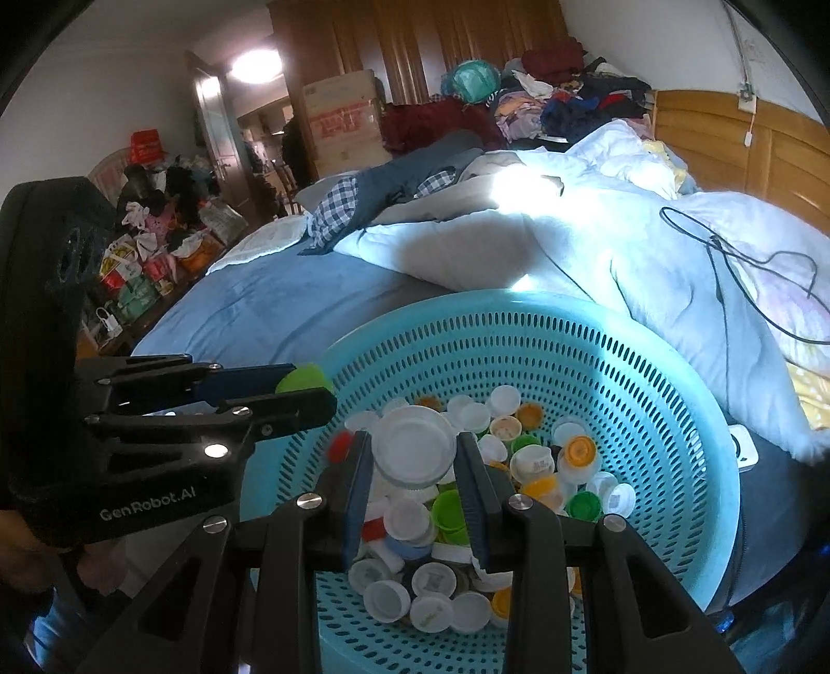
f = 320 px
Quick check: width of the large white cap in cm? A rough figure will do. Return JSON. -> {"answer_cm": 3}
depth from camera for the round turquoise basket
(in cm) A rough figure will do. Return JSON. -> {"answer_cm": 22}
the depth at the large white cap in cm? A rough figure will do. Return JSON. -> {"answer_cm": 11}
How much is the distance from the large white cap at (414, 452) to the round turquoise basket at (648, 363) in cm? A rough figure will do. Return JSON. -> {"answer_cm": 24}
